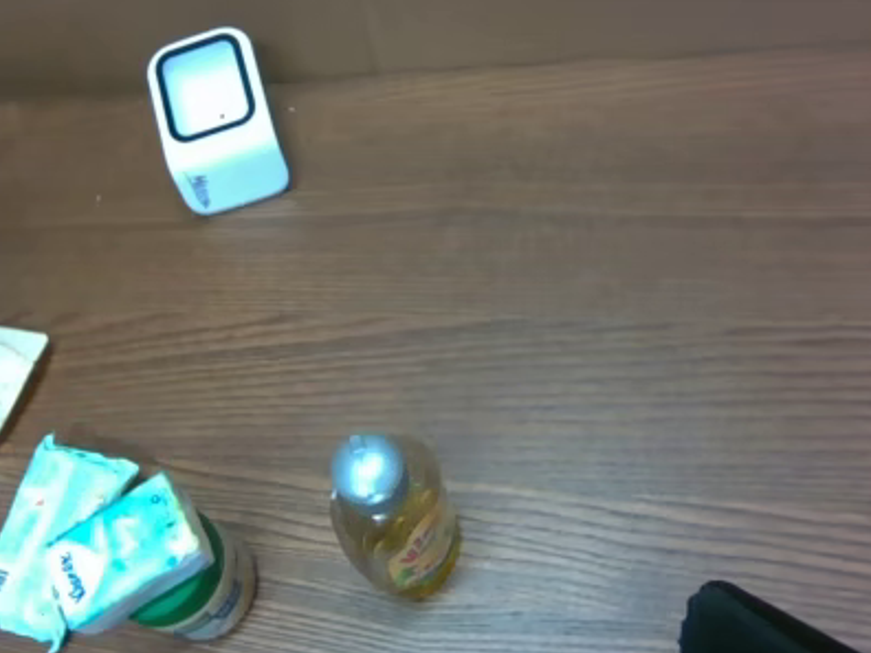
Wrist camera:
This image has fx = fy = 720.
Suppose you stand behind the camera facing the same way. Which shoulder, left or right, is the green-and-white tissue pack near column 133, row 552 farther from? -> Right
If you cut out the green-and-white tissue pack and the yellow bottle near column 390, row 511 and pasted them in a row keeping their left-to-right order, which would be leftmost, the green-and-white tissue pack or the yellow bottle near column 390, row 511? -> The green-and-white tissue pack
Reading the scene right to left like a line of text, which comes first, the teal packet near column 73, row 480 or the yellow bottle near column 390, row 511? -> The yellow bottle
A stop to keep the teal packet near column 73, row 480 from being shoved away by the gripper should go on which side of the teal packet near column 73, row 480, left or right, in the camera's view? -> Left
